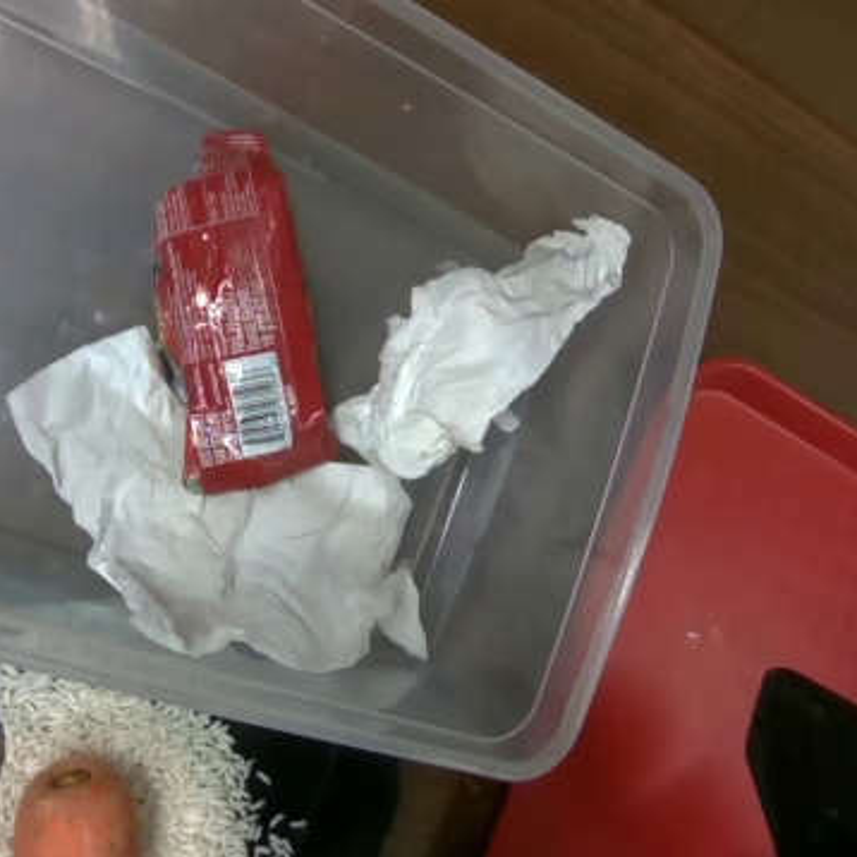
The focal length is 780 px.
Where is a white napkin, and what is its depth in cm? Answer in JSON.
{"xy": [252, 566], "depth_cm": 26.0}
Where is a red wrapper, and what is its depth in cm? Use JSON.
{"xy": [231, 302], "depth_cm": 24.9}
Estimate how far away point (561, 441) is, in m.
0.277
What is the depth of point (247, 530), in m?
0.264
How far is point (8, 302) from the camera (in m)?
0.258
